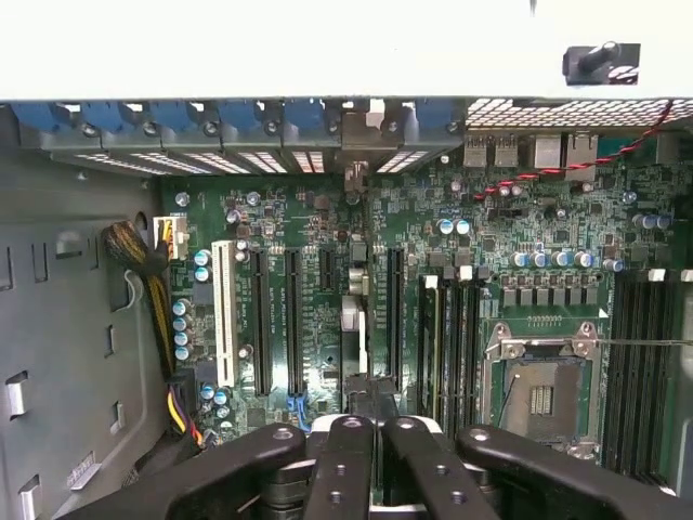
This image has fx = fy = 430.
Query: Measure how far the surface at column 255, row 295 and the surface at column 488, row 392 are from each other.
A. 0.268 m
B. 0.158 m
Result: B. 0.158 m
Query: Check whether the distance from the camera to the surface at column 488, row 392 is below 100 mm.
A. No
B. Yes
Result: A. No
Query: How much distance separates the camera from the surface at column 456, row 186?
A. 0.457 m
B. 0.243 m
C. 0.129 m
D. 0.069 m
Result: B. 0.243 m
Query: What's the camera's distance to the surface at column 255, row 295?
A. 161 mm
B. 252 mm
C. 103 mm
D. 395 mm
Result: B. 252 mm
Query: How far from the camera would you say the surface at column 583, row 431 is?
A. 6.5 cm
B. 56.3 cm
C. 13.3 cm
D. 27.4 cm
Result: D. 27.4 cm
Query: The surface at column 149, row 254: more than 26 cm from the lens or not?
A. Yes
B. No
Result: B. No
